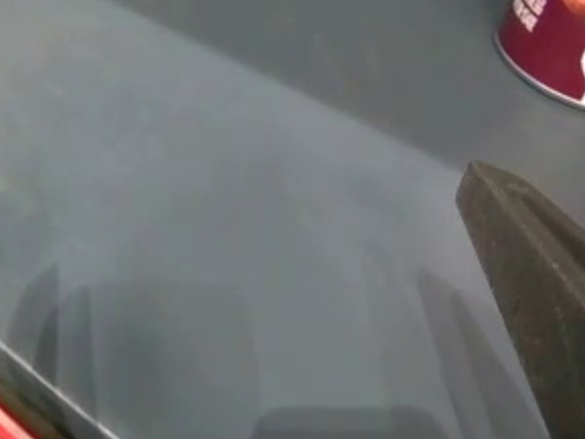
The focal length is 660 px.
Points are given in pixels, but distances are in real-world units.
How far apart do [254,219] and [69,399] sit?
0.08 metres

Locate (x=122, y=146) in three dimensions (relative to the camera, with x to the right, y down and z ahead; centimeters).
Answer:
(-5.8, -2.5, 22.0)

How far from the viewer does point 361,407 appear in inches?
6.85

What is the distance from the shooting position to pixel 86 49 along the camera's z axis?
0.826ft

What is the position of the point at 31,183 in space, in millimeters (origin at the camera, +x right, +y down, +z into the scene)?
(-84, -12, 203)

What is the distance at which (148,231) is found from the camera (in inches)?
7.79

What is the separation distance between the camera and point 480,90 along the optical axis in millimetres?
270

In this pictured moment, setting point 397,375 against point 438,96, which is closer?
point 397,375

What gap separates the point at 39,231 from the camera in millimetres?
191

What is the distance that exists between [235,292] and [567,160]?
0.13 meters

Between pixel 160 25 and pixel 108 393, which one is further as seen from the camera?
pixel 160 25

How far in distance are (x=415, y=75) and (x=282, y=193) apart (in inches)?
3.43

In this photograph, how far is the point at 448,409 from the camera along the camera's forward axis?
0.582ft

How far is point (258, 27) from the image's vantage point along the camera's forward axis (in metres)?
0.28

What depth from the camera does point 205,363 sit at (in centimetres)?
17.3

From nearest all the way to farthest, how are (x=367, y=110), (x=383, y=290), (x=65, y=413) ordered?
(x=65, y=413) → (x=383, y=290) → (x=367, y=110)

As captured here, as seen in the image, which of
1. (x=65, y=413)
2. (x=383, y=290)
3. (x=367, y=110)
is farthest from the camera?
(x=367, y=110)

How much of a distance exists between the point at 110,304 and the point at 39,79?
0.10 m

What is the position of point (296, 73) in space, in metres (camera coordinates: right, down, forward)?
(0.001, -0.057, 0.260)

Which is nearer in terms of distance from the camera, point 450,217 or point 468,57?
point 450,217

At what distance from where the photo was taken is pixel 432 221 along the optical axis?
0.22 meters

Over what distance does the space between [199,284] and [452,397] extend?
2.83 inches

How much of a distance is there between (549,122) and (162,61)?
14.5 centimetres
